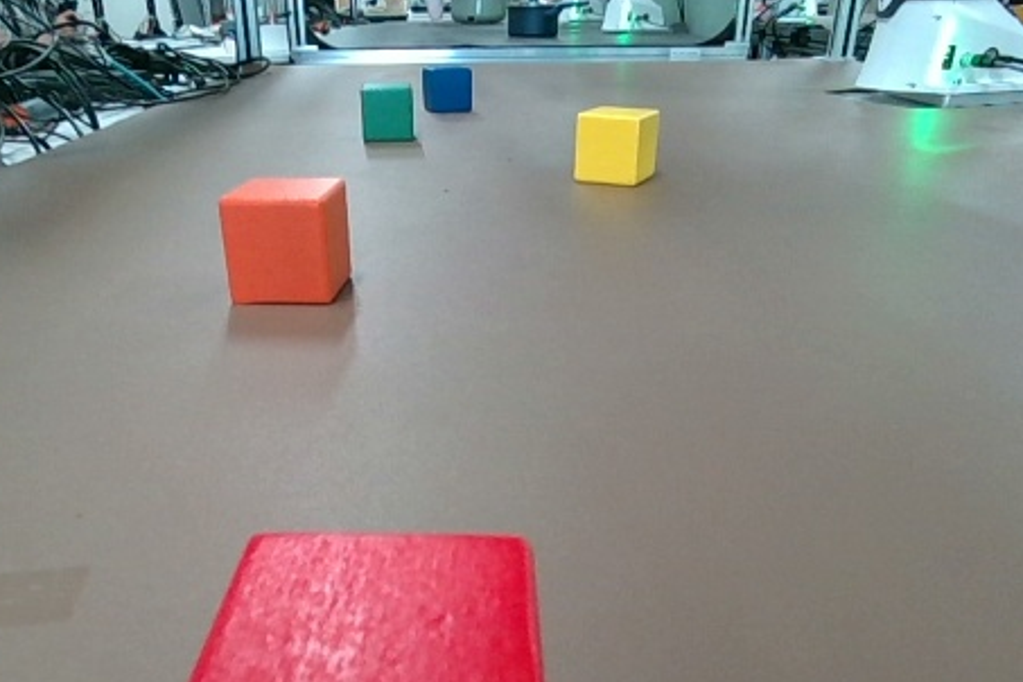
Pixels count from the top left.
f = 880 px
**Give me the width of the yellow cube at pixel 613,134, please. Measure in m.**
I'd put it at 0.062 m.

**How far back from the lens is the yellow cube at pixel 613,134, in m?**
0.640 m from the camera.

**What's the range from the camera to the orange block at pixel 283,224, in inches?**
It's 15.7 in away.

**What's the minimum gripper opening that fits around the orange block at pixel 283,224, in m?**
Something like 0.058 m.

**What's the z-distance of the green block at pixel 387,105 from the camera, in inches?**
The depth is 33.7 in.

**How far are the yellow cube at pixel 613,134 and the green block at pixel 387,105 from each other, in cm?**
Just about 30.0 cm.

